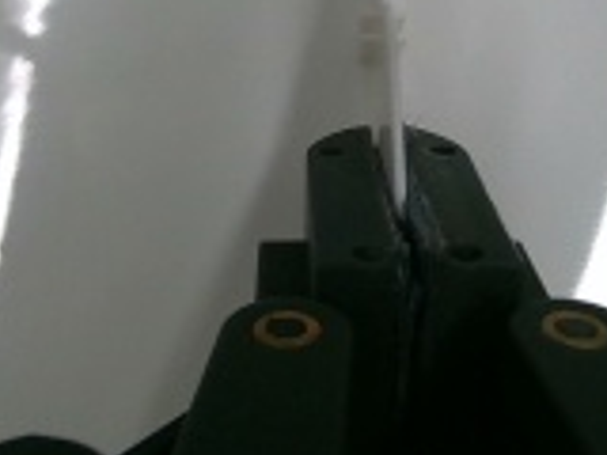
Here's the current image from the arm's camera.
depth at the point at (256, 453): 62 mm.
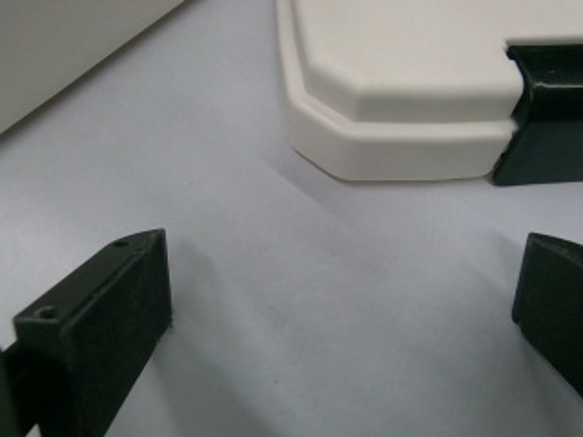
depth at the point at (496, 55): 95 mm.
